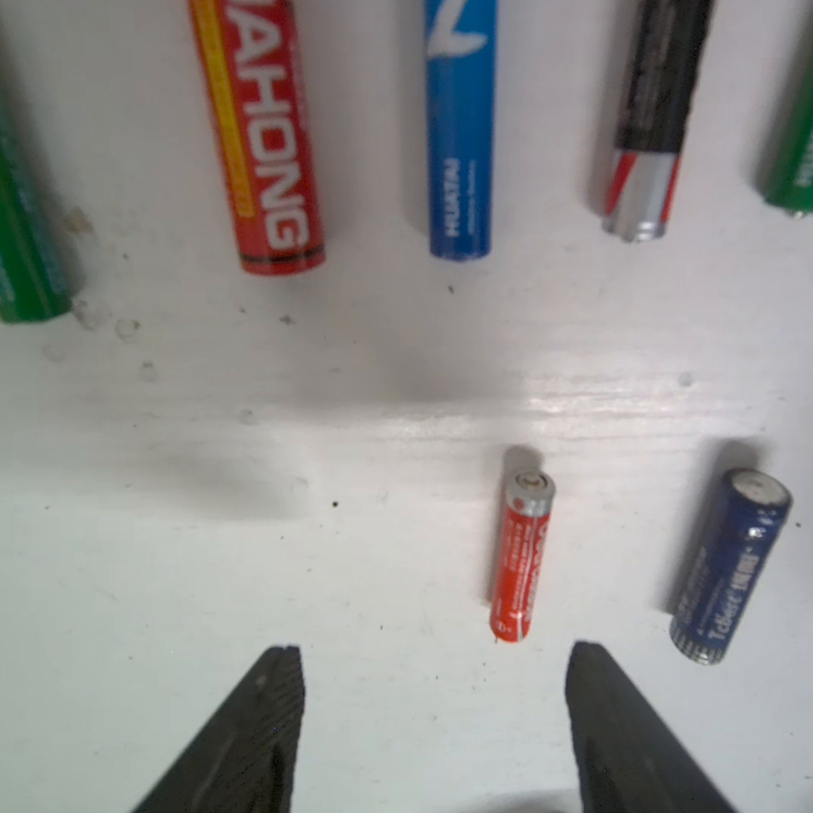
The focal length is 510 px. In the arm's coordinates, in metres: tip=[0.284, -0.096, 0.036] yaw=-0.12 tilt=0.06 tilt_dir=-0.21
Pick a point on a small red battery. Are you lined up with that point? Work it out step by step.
Small red battery: pixel (523, 555)
Spot straight below the gripper: (435, 550)
Offset right in the picture ≈ 0.018 m
Offset up in the picture ≈ 0.006 m
Picture right, in the arm's axes = (cos(yaw), sin(yaw)) = (cos(-0.12), sin(-0.12)) = (0.993, -0.120)
Picture up, in the arm's axes = (-sin(yaw), cos(yaw)) = (0.120, 0.993)
Move = offset right * picture right + offset up * picture up = 0.018 * (0.993, -0.120) + 0.006 * (0.120, 0.993) = (0.019, 0.004) m
Goal = tip + move = (0.284, -0.096) + (0.019, 0.004) = (0.303, -0.092) m
Distance to move = sqrt(0.019^2 + 0.004^2) = 0.019 m
Lined up (within 0.02 m)? 0.019 < 0.02, so yes
